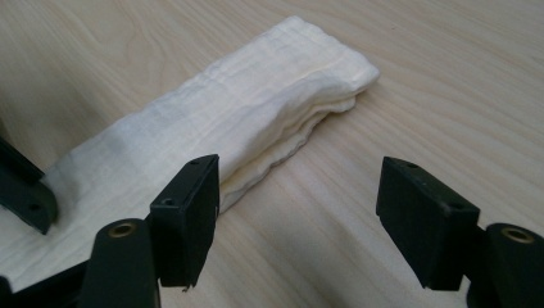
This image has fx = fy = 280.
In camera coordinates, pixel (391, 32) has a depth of 189mm.
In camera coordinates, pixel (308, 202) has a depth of 137mm.
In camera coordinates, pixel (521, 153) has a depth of 145mm.
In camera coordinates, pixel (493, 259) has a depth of 58mm.
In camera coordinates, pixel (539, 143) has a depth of 148mm.
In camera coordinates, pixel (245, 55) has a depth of 172mm.
